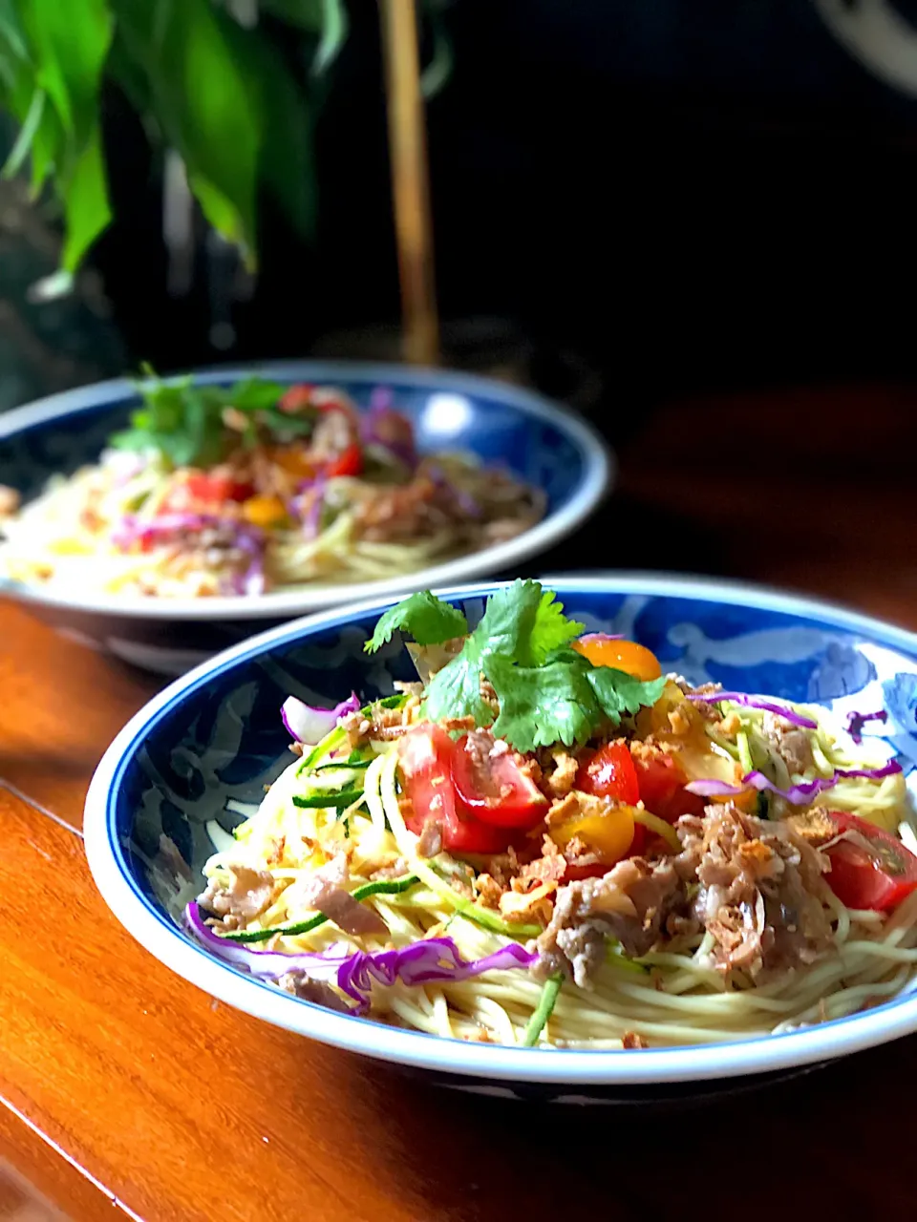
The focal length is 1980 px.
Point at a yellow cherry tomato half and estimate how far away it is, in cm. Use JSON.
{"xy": [619, 655], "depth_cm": 51.7}
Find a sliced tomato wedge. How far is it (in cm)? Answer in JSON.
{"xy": [441, 794], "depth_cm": 48.5}
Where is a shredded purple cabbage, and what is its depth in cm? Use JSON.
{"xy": [361, 962], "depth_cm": 45.4}
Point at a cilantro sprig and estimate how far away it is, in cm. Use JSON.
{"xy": [520, 668], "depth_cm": 48.9}
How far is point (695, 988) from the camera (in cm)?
46.5
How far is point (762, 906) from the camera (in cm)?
45.6
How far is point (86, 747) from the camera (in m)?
0.61
